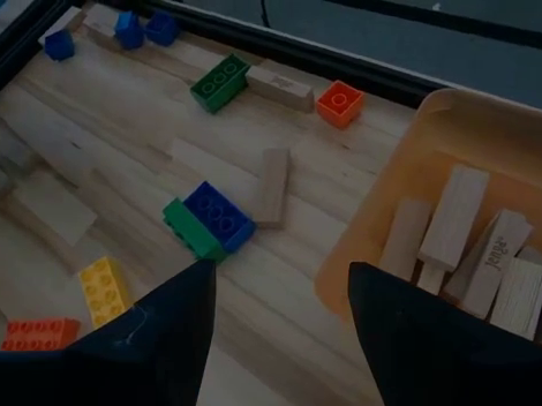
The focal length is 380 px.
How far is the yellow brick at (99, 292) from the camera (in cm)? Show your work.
Actual size ≈ 3.6 cm
Edges: (85, 297), (124, 285)
Apparent size = √((124 - 85)² + (297 - 285)²) = 41 px
Depth = focal length · actual size / apparent size = 380 · 3.6 / 41 = 33.4 cm
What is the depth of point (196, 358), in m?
0.084
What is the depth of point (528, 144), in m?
0.278
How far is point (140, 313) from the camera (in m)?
0.072
